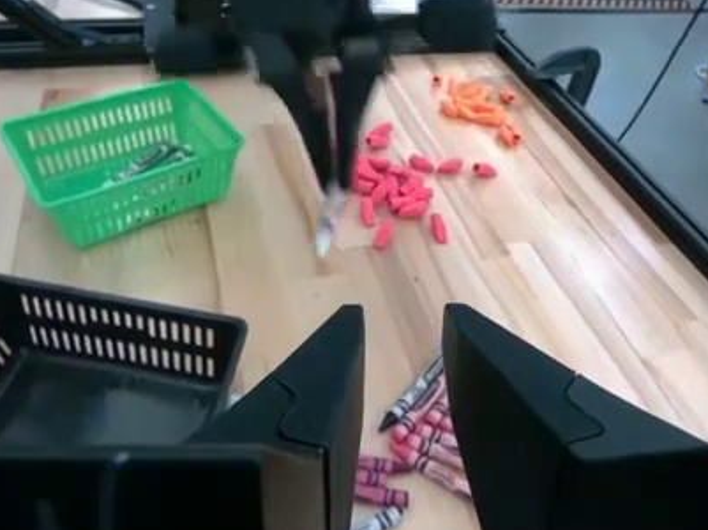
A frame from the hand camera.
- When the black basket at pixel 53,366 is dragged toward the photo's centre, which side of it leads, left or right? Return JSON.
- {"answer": "right"}
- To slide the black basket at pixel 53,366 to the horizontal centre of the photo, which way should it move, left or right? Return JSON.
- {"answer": "right"}
